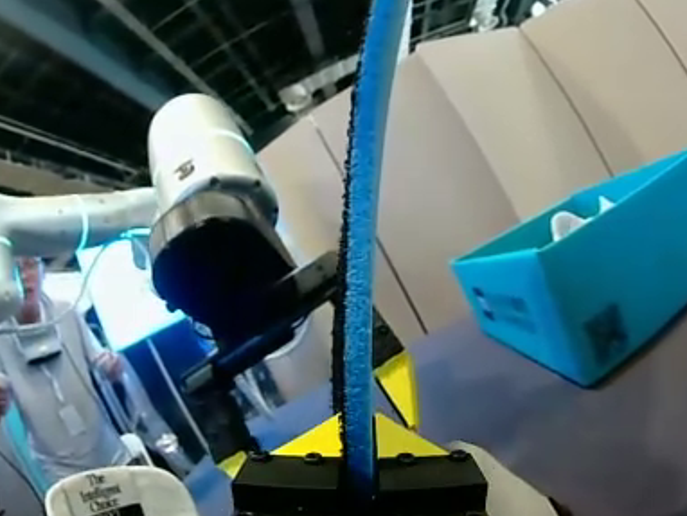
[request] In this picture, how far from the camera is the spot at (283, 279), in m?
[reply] 0.224 meters
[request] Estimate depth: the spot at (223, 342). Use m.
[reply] 0.230 meters
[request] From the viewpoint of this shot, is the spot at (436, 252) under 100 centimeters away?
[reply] nope
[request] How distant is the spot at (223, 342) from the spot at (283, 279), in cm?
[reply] 5.8 centimeters
